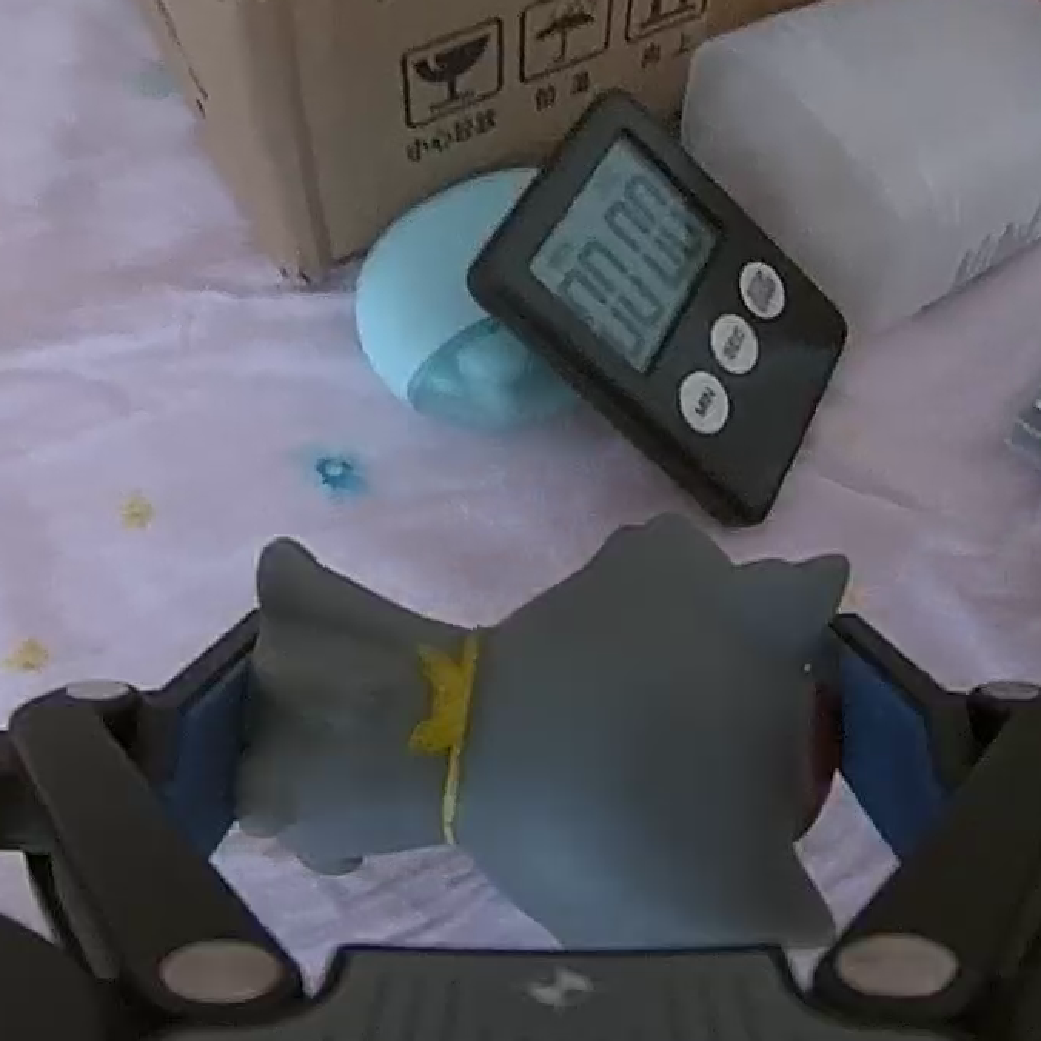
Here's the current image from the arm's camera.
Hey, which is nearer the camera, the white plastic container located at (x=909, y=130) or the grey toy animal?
Of the white plastic container located at (x=909, y=130) and the grey toy animal, the one in front from the camera's view is the grey toy animal.
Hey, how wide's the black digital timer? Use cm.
The black digital timer is roughly 7 centimetres across.
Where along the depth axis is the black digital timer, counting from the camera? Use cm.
From the lens, the black digital timer is about 19 centimetres away.
